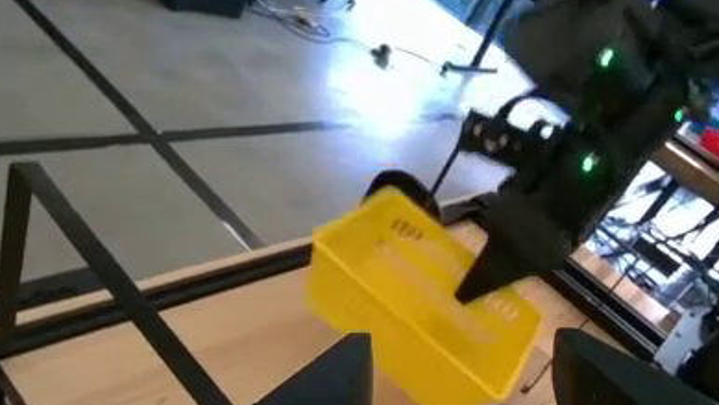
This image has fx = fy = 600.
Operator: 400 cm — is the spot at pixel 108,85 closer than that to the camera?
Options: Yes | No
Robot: Yes
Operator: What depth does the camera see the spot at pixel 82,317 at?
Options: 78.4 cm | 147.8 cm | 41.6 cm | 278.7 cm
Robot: 41.6 cm
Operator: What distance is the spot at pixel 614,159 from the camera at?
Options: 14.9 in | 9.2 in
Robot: 14.9 in
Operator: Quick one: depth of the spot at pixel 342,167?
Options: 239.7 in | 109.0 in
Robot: 109.0 in
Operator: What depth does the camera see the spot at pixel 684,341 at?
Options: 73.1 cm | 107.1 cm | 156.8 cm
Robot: 73.1 cm
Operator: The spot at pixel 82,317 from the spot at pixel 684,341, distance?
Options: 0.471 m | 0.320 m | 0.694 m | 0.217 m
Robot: 0.694 m
